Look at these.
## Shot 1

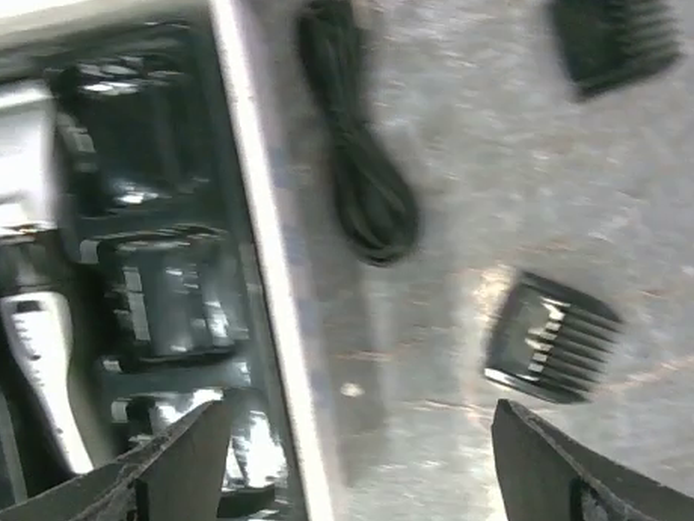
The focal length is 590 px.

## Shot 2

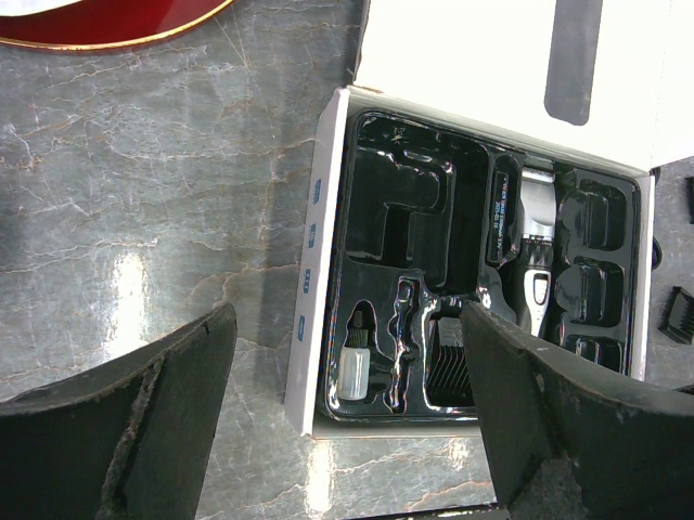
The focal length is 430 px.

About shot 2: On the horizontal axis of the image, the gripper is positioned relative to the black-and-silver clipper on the left.
